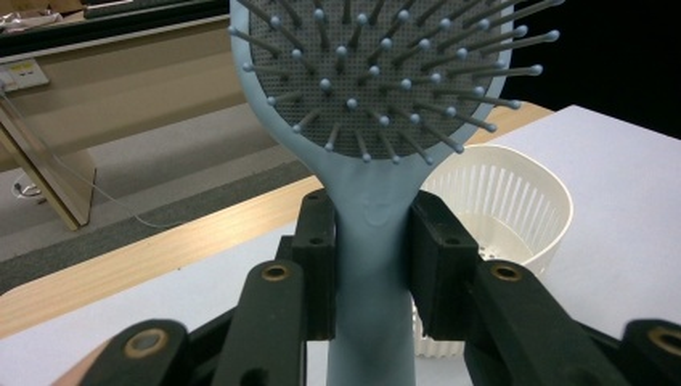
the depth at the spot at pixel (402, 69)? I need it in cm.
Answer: Around 7.9 cm
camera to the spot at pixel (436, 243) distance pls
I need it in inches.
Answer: Around 3.0 in
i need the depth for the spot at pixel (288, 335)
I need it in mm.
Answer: Around 55 mm
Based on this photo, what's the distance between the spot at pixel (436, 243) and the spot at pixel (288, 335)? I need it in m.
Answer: Around 0.039 m
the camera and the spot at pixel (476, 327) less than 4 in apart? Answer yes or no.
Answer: Yes
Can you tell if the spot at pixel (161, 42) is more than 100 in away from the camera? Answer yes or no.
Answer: No
